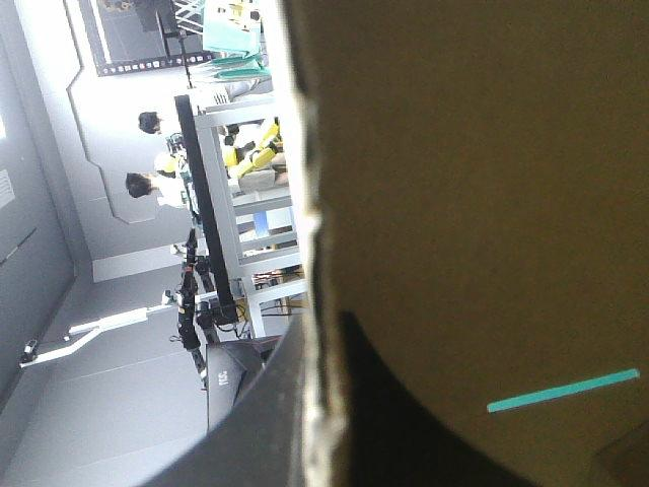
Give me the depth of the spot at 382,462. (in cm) Its depth is about 6.3 centimeters.
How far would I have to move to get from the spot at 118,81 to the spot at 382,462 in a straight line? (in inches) It's about 195.8 inches.
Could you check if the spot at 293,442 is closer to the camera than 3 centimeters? no
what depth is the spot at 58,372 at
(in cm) It's roughly 371.9 centimeters from the lens.
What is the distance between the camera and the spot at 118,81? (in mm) Estimated at 4519 millimeters.
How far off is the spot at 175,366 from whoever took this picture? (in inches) About 146.2 inches.
